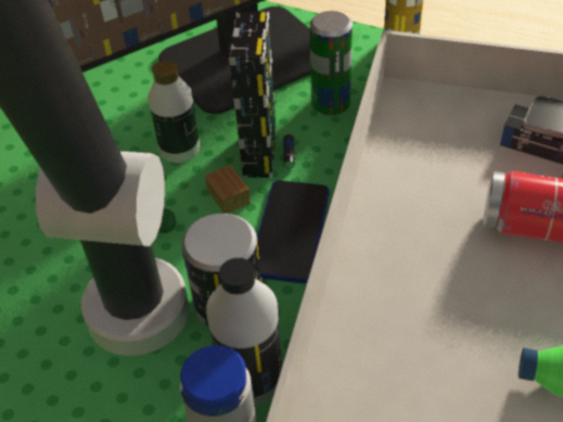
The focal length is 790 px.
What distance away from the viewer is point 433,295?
85.1 centimetres

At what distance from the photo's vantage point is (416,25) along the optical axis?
1.111 meters

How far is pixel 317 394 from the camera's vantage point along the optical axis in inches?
30.62

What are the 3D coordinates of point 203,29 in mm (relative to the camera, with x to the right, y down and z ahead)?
(-119, -275, 1204)

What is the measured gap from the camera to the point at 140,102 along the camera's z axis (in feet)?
3.590

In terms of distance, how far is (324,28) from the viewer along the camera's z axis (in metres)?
0.964

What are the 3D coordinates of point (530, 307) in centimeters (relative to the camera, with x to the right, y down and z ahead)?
(26.2, 10.2, 83.5)

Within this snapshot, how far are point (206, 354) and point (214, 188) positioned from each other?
0.306 m

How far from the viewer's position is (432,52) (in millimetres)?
1055

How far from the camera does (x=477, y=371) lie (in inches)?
30.98

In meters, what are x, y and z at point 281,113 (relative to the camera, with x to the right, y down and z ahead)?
(0.000, -0.131, 1.066)

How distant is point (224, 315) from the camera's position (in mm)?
685

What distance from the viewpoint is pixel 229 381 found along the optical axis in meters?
0.656

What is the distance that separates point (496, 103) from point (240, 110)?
14.44 inches
